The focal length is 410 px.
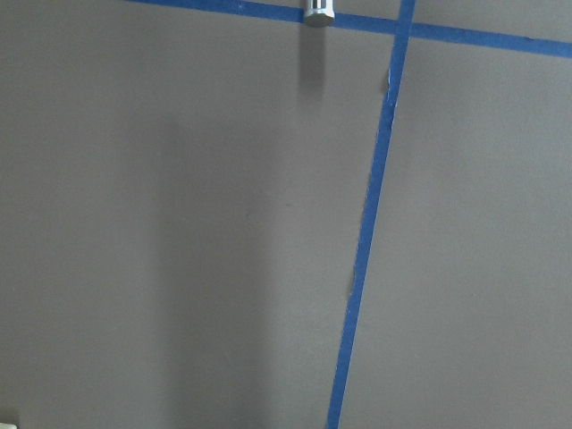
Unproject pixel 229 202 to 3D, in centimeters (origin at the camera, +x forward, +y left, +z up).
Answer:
(32.1, 4.5, 0.8)

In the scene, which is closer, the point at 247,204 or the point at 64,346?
the point at 247,204

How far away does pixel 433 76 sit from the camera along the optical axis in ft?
0.976

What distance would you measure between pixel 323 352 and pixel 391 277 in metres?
0.081

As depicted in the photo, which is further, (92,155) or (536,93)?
(92,155)

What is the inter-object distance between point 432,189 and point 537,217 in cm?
8.1

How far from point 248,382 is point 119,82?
0.258 metres

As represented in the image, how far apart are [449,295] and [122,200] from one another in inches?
10.43

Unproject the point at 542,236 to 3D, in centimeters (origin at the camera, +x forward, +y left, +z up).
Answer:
(30.8, -19.1, -1.7)

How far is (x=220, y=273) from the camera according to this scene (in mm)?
329

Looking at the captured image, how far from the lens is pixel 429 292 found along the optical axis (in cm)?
32.0

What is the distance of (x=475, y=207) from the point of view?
1.012 ft

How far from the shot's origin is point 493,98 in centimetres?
29.7

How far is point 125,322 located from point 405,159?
0.258m

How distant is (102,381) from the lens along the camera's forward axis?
34.9 centimetres

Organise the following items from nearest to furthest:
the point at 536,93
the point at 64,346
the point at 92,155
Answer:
the point at 536,93 < the point at 92,155 < the point at 64,346

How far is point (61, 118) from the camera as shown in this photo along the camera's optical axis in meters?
0.320

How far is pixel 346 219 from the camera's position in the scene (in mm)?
316

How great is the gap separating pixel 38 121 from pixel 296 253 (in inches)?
8.88

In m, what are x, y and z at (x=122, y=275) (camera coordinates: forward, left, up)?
(0.335, 0.133, -0.051)

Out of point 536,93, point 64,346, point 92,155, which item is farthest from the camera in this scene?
point 64,346

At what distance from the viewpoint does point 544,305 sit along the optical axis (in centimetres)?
31.5

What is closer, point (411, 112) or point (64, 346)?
point (411, 112)
